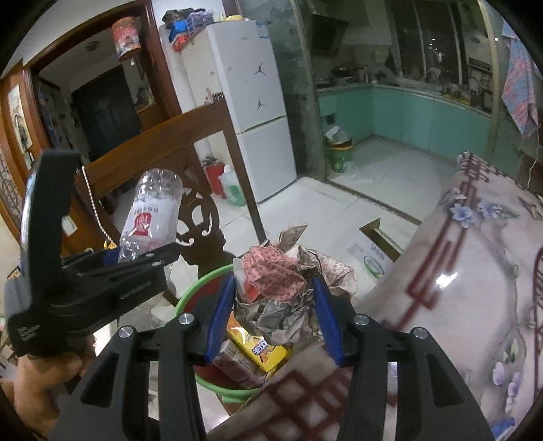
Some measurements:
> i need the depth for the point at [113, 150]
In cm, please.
34 centimeters
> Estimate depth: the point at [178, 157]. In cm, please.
44 centimeters
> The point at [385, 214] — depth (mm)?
1322 millimeters
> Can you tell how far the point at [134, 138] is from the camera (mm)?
356 millimeters
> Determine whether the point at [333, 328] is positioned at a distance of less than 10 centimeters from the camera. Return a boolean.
true
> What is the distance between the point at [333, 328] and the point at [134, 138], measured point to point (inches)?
20 inches
